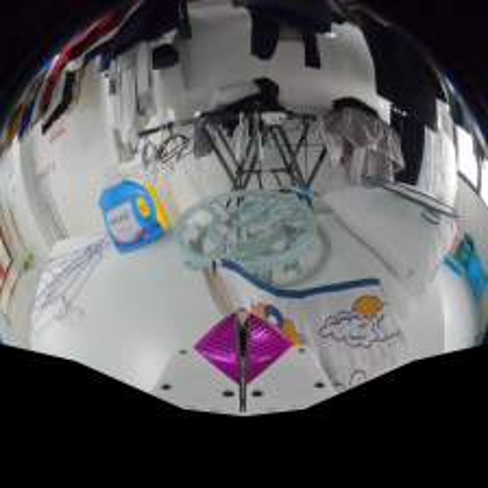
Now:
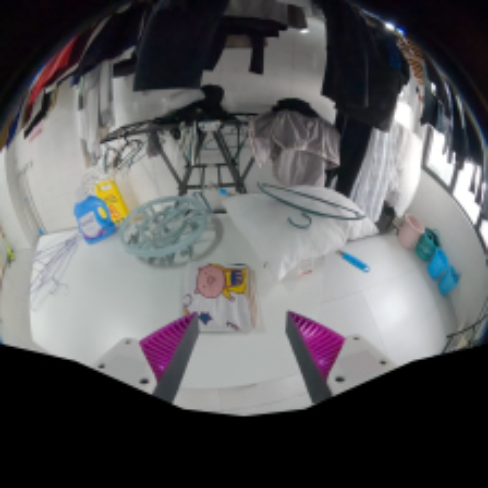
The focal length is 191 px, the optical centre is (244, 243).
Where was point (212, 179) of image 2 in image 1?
[271, 186]
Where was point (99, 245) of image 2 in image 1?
[136, 253]
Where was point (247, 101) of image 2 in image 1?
[299, 101]
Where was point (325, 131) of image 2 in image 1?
[388, 131]
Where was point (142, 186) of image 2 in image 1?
[185, 195]
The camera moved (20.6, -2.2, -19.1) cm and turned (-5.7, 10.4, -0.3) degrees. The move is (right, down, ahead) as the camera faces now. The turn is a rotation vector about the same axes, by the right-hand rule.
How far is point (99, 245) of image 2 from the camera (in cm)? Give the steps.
Match in image 1: (136, 253)
Lens distortion: too large to triangulate
Depth ≈ 58.5 cm
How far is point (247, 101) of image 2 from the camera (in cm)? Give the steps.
Match in image 1: (299, 101)
Lens distortion: too large to triangulate
Depth ≈ 124.8 cm
